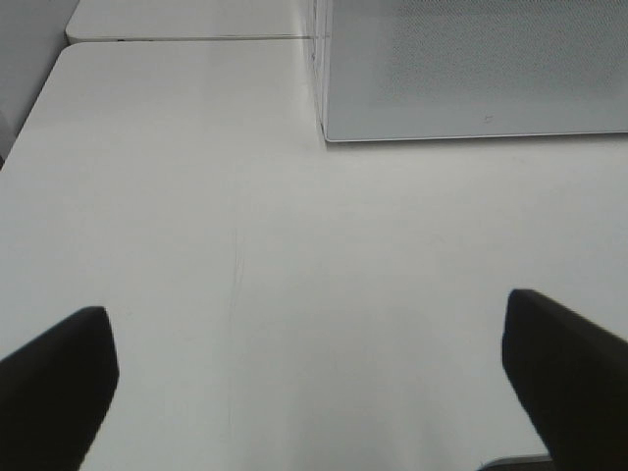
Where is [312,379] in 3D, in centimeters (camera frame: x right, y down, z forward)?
(0.0, 12.2, 35.8)

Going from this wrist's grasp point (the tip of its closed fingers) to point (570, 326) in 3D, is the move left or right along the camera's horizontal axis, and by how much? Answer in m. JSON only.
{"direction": "right", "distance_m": 0.052}

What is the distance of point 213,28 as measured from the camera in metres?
0.696

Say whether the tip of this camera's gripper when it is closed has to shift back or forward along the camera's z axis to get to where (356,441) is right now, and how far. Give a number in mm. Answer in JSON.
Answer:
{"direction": "forward", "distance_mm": 209}

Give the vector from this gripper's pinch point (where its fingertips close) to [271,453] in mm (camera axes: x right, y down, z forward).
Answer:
(-27, 128, 204)

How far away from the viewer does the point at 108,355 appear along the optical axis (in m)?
0.117

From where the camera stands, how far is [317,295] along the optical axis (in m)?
0.405

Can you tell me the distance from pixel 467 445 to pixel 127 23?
68.2 centimetres

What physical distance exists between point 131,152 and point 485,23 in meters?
0.371

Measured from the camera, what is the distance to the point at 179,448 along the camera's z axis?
0.327 m

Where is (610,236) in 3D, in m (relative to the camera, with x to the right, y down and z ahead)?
(0.270, 0.021, 0.442)

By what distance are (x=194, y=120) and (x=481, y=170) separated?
1.055 ft

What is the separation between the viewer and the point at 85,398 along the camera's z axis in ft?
0.347

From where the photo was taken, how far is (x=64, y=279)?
417 mm

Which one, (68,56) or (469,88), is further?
(68,56)

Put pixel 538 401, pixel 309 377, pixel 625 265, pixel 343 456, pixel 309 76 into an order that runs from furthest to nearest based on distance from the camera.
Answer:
pixel 309 76 > pixel 625 265 > pixel 309 377 > pixel 343 456 > pixel 538 401

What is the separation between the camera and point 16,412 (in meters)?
0.083

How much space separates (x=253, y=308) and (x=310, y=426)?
4.07 inches

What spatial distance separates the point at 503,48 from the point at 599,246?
0.645 feet

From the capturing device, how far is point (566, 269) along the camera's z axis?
42.0 centimetres

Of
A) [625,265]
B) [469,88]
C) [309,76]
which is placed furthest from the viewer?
[309,76]

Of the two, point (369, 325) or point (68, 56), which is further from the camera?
point (68, 56)

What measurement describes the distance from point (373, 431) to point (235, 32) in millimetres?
557

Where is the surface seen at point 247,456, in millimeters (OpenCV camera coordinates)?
(-43, 161, 324)

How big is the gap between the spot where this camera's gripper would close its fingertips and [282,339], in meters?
0.268

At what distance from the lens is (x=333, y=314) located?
1.290ft

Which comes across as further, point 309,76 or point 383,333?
point 309,76
